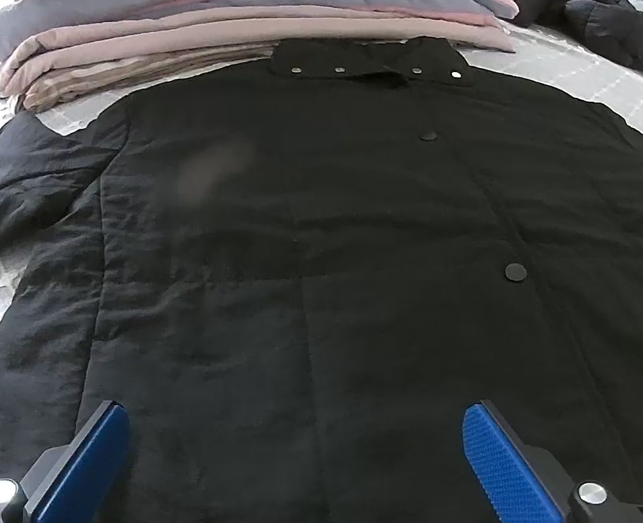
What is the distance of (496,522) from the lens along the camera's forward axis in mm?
143

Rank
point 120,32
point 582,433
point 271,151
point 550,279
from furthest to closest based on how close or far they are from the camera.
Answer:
point 120,32 > point 271,151 > point 550,279 > point 582,433

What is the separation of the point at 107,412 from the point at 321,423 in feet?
0.345

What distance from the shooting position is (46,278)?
225 millimetres

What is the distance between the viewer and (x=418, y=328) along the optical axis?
0.216 metres

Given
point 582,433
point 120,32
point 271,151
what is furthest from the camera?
point 120,32

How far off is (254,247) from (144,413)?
0.120m

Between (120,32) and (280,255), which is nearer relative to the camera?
(280,255)

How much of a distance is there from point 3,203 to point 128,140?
133 mm

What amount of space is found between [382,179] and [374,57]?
0.876 ft

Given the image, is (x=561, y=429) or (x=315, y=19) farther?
(x=315, y=19)

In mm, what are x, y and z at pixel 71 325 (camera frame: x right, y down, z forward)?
(-142, 35, 204)

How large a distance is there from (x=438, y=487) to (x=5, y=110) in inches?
30.23

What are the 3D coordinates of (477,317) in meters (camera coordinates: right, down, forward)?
(0.088, 0.030, 0.221)

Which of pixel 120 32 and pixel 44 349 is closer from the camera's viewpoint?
pixel 44 349

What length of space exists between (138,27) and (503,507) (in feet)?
2.053

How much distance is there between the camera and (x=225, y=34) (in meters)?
0.512

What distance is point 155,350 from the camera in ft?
0.653

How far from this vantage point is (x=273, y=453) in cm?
16.6

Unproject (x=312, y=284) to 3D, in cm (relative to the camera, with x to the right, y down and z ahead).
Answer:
(-0.5, 1.3, 23.4)

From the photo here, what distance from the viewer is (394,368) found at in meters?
0.199

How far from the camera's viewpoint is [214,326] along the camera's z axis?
0.212 metres

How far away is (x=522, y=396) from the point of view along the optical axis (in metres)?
0.186
